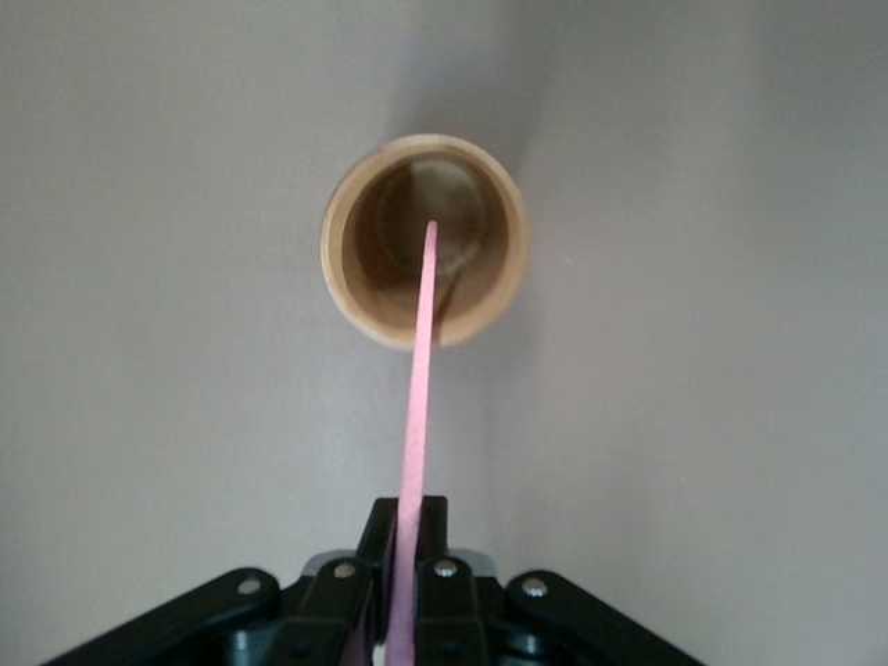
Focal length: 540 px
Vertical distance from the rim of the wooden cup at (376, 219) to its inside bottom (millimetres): 117
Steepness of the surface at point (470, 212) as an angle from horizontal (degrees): 6
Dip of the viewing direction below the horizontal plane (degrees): 73
